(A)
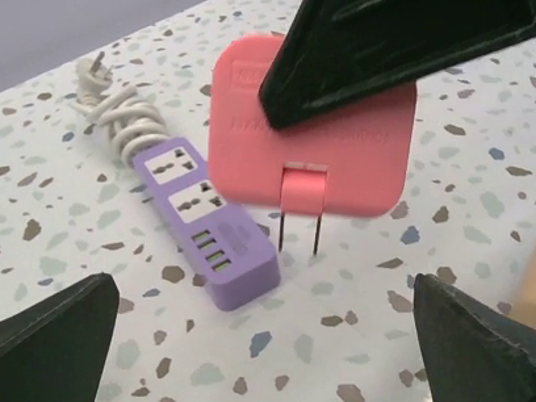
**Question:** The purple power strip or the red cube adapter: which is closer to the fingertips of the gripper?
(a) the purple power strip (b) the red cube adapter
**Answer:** (b) the red cube adapter

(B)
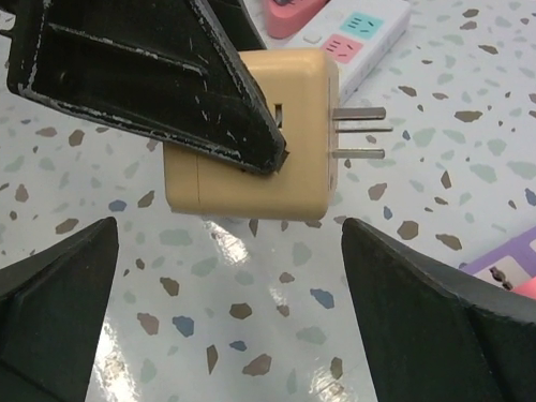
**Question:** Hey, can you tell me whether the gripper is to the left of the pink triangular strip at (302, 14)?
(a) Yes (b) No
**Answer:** (a) Yes

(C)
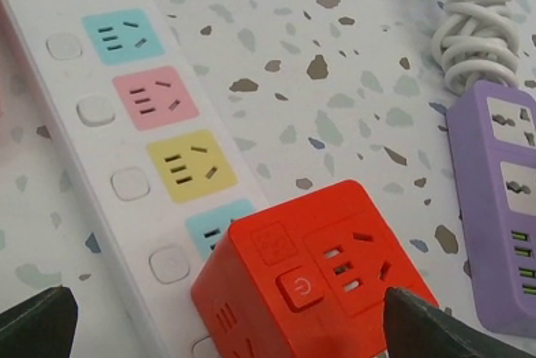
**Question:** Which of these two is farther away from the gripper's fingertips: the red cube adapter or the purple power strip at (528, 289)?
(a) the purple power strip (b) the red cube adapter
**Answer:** (a) the purple power strip

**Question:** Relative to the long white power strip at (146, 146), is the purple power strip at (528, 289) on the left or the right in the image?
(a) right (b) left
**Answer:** (a) right

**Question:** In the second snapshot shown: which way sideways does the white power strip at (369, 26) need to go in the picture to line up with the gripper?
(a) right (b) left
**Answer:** (b) left

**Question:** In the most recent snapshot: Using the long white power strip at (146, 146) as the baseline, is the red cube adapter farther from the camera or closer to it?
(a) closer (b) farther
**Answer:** (a) closer

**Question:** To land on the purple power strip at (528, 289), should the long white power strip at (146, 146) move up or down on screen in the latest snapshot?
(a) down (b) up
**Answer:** (a) down

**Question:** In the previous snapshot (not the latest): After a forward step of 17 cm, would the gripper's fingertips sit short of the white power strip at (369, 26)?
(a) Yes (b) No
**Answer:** (a) Yes

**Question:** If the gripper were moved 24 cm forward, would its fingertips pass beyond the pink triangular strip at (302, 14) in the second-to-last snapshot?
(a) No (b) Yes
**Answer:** (a) No

